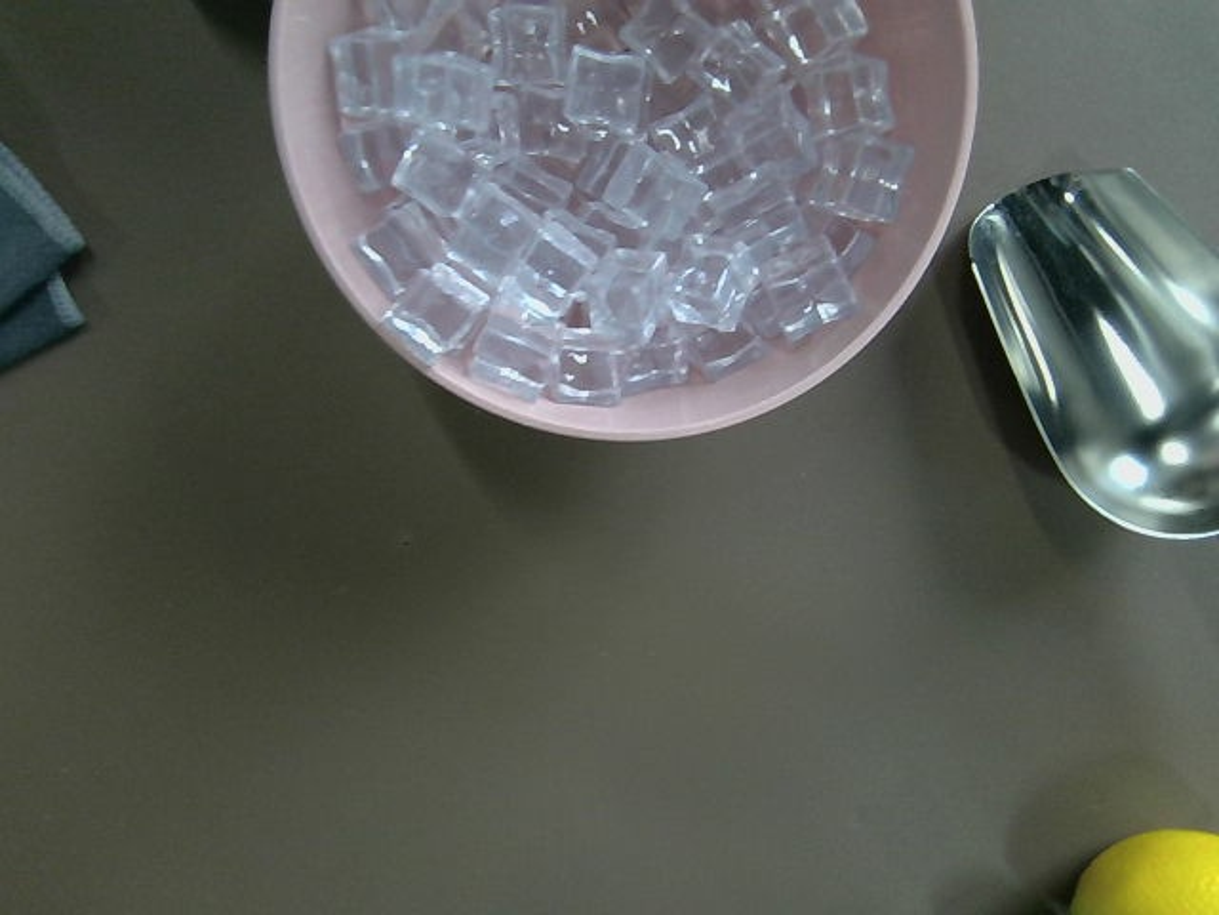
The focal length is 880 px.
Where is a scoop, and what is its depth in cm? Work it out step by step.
Pixel: (1098, 281)
Edge pixels: (1094, 172), (1094, 508)
Size in pixels = 508 - 172 = 336 px
Real size ≈ 12.9 cm
Distance = focal length × real size / size in pixels = 880 × 12.9 / 336 = 33.8 cm
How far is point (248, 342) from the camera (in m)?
0.344
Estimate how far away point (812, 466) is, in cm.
36.1
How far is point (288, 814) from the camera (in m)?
0.378
